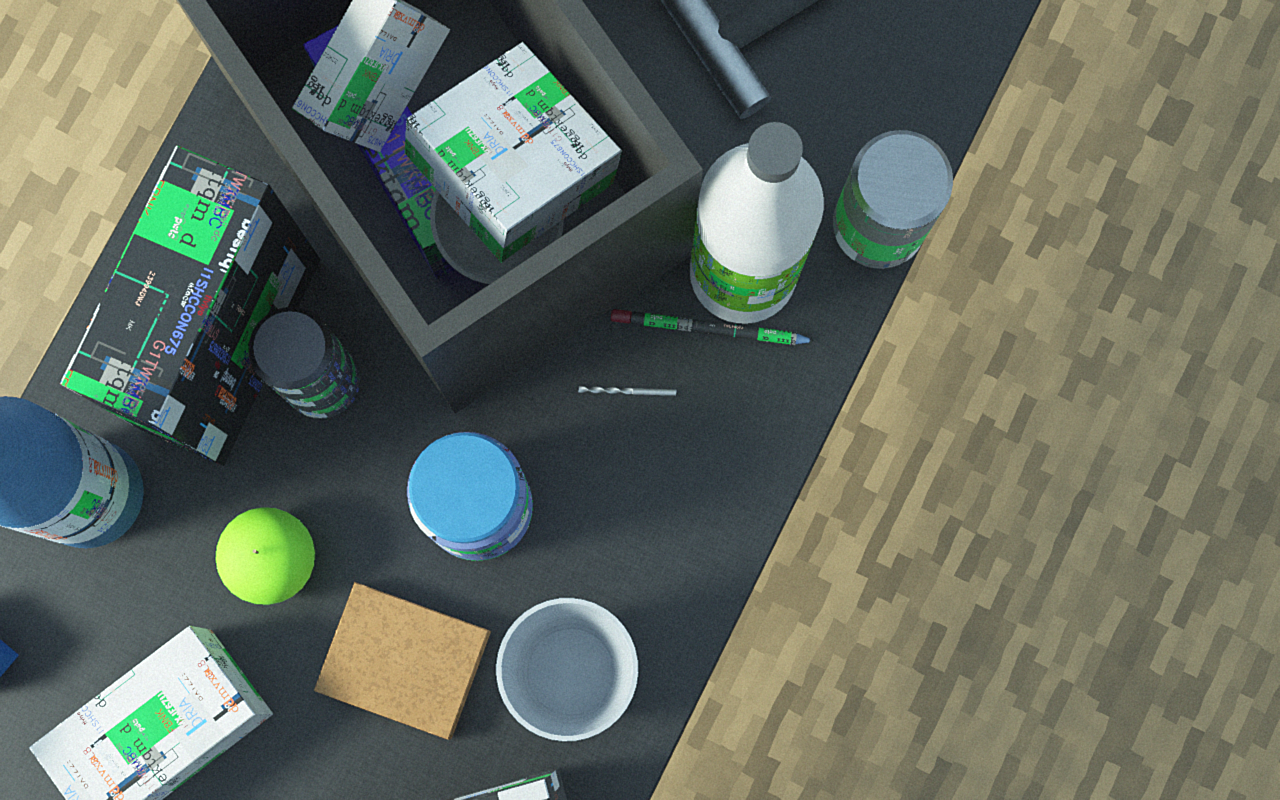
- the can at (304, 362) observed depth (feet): 4.0
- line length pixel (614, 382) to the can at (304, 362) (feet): 0.8
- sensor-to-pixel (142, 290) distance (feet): 3.8
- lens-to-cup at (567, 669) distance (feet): 4.3
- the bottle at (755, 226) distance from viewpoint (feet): 3.8
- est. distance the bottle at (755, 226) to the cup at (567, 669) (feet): 1.2
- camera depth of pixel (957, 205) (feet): 7.3
